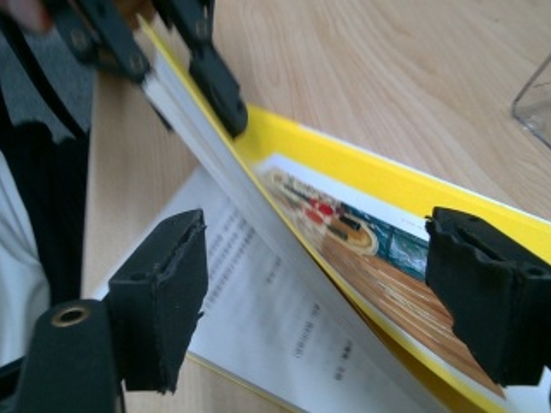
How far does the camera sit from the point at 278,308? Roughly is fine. 18cm
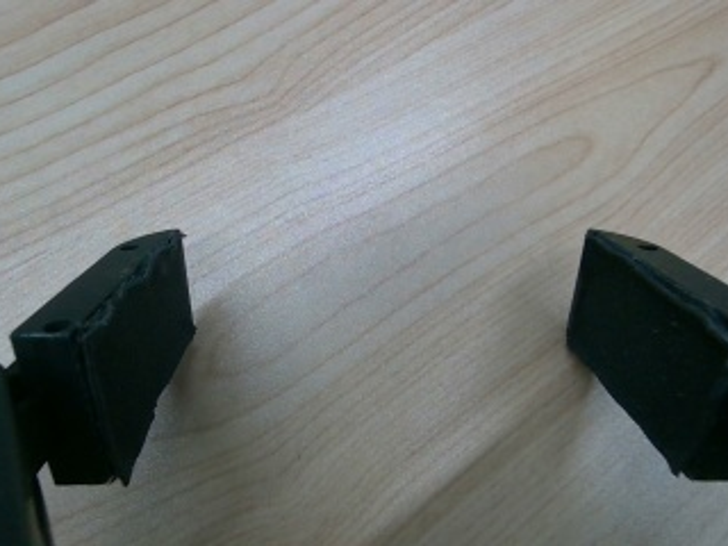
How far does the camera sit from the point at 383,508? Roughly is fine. 9cm
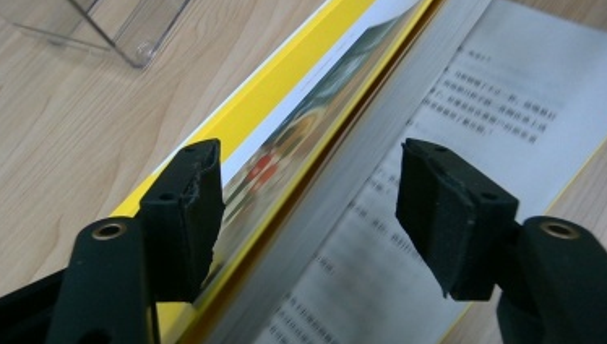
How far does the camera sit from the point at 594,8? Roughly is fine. 17cm
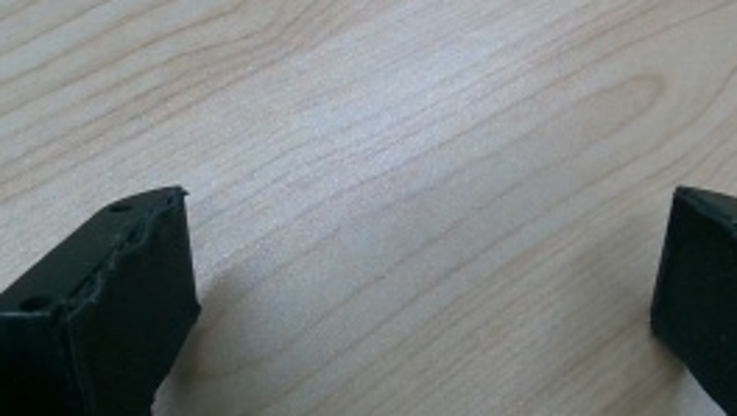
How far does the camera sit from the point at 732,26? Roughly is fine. 13cm
